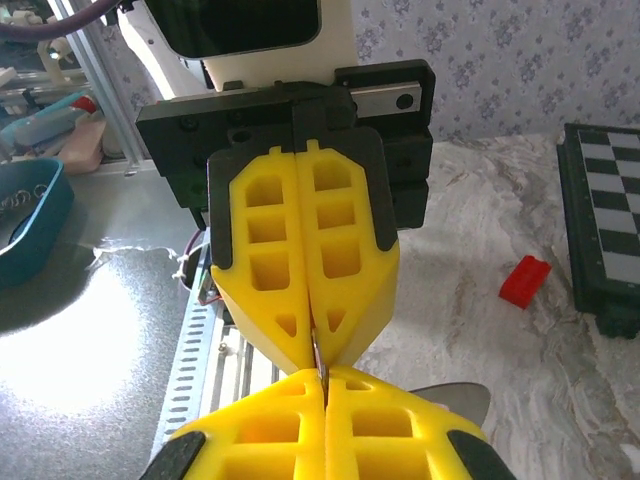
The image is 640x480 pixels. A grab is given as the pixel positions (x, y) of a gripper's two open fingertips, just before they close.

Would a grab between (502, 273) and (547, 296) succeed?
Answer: Yes

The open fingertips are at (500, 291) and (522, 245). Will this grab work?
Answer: No

